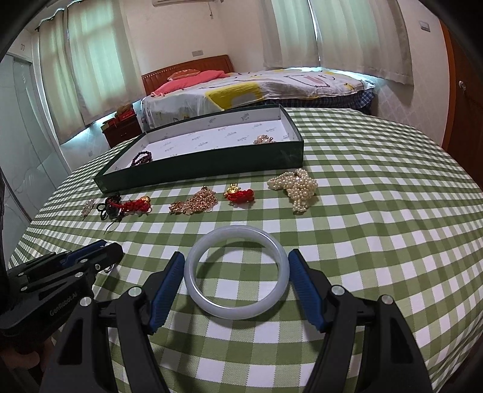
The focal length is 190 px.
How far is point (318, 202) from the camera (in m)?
0.163
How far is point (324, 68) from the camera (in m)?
1.210
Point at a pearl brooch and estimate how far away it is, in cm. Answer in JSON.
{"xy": [301, 187], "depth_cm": 15.6}
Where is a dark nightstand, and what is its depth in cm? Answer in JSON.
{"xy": [128, 128], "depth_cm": 178.2}
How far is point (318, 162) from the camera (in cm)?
21.3
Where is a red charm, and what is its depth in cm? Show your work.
Pixel: (240, 197)
Edges: (228, 199), (254, 194)
Apparent size = √((254 − 228)² + (199 − 194)²) = 26 px
True size ≈ 2.6 cm
Distance from the camera = focal length × true size ÷ apparent size = 190 × 2.6 ÷ 26 = 19.0 cm
